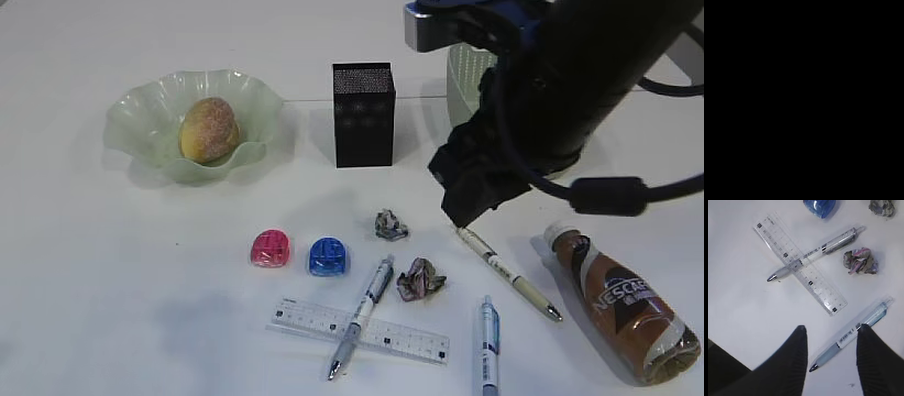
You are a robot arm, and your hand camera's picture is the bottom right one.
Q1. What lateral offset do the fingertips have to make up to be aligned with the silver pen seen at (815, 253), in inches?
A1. left 0.7 inches

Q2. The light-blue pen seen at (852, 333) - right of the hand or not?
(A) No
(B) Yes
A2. (B)

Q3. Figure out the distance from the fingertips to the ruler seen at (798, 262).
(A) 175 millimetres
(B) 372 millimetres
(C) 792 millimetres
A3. (A)

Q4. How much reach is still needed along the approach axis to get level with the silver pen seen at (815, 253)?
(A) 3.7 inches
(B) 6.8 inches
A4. (B)

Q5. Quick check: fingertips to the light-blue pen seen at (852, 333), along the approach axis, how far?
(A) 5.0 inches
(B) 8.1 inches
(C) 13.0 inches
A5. (A)

